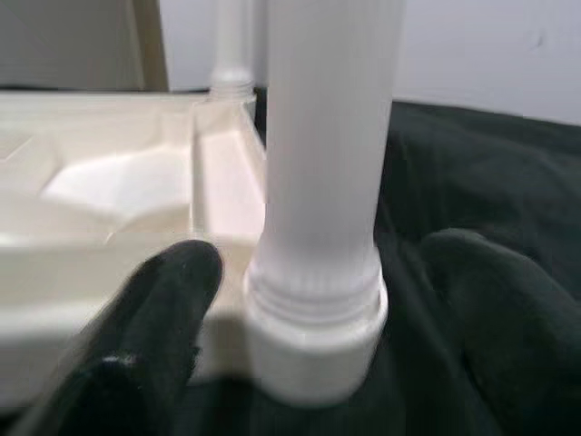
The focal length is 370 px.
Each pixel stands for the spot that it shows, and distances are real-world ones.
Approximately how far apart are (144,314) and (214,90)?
0.403 metres

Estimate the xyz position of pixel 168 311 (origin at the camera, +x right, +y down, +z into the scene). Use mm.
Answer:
(-23, 18, 68)

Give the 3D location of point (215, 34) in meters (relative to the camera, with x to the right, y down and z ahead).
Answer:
(-0.085, -0.203, 0.419)

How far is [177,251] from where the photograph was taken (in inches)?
3.44

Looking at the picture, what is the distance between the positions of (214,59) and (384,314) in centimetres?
38.4

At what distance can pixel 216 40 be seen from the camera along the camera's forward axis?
420mm

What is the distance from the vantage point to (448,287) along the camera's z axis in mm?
86

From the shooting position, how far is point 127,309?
6.5 centimetres

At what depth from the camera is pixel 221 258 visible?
99 mm

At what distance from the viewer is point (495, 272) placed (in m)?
0.074

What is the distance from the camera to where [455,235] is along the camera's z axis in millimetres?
93

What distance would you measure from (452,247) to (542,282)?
2.4 cm

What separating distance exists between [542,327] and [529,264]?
16mm

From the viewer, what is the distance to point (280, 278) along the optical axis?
11.5cm

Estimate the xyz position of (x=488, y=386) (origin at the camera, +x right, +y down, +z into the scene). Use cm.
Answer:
(4.0, 3.5, 7.4)

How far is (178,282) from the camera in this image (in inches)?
3.00

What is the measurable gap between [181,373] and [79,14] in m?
1.027
